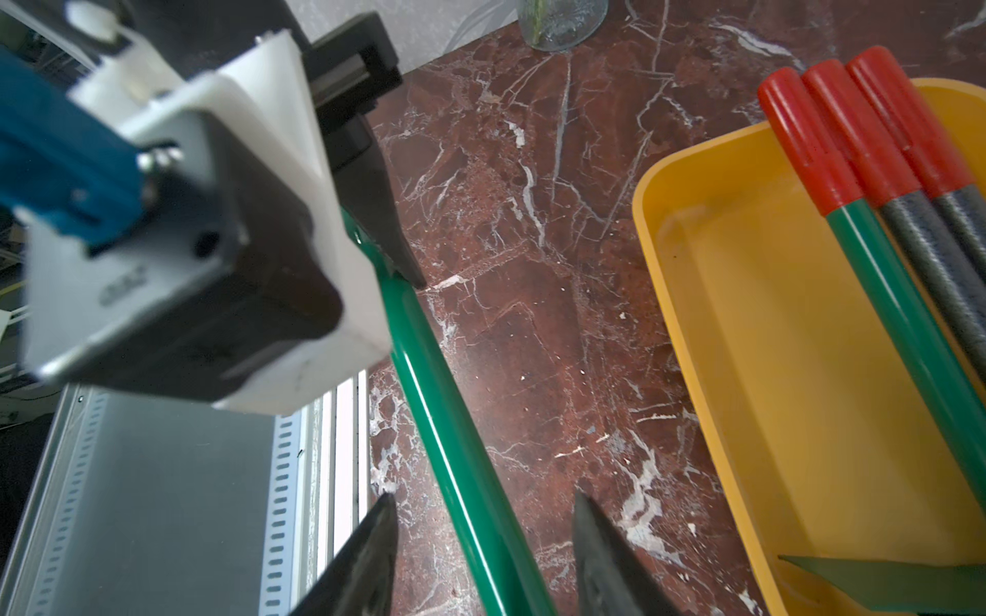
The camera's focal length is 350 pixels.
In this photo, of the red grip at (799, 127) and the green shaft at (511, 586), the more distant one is the red grip.
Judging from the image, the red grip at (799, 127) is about 4 inches long.
